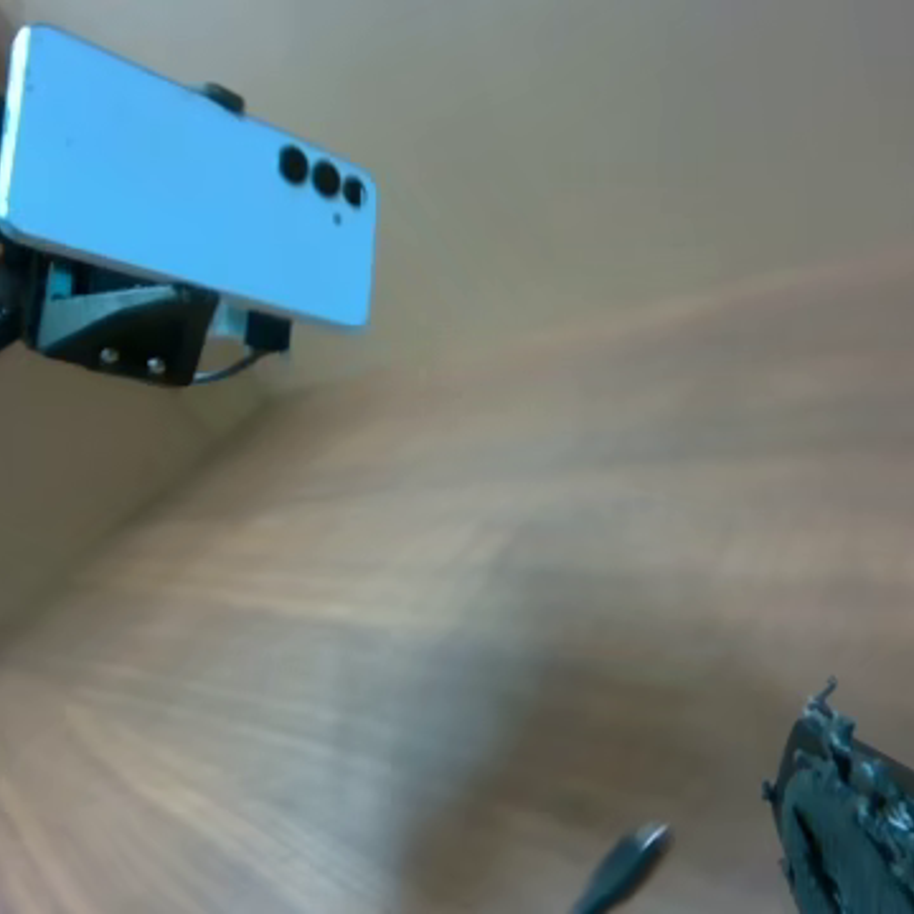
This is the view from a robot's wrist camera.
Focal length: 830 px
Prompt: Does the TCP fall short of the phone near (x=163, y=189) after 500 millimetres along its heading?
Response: no

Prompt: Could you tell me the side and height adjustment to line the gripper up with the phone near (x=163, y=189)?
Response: left: 76 millimetres, then up: 37 millimetres

